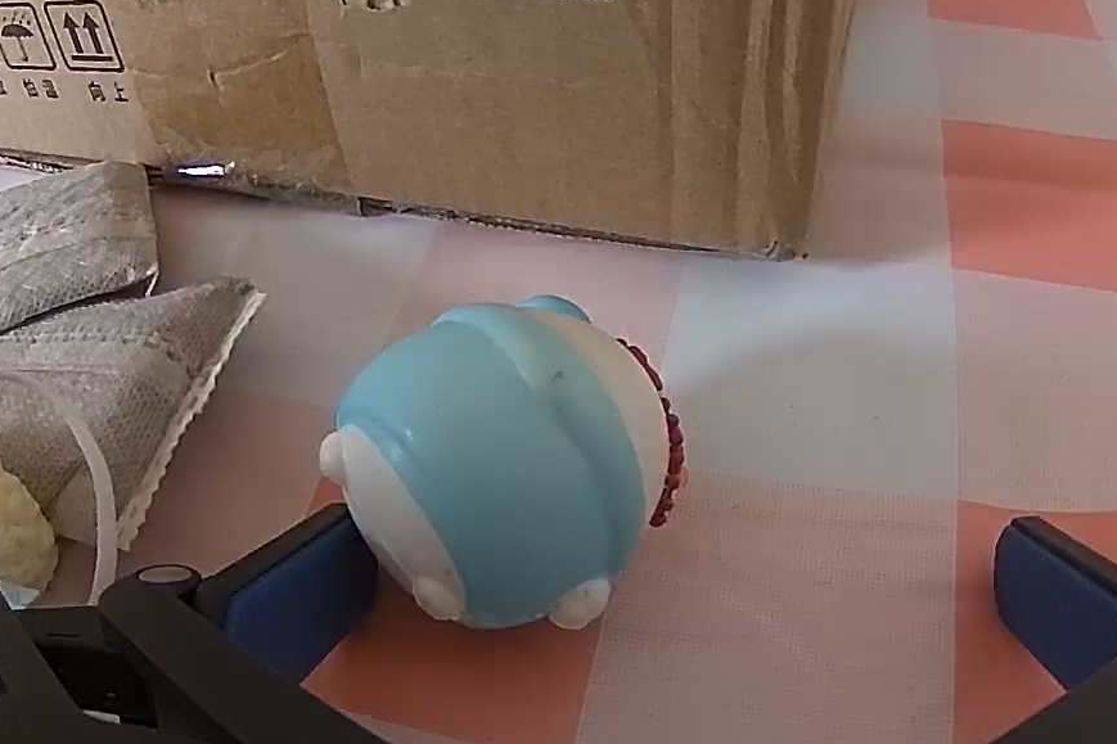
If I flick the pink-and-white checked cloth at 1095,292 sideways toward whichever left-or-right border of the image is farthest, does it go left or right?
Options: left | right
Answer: left
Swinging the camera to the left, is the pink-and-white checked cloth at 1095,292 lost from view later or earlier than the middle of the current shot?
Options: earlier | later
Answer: earlier
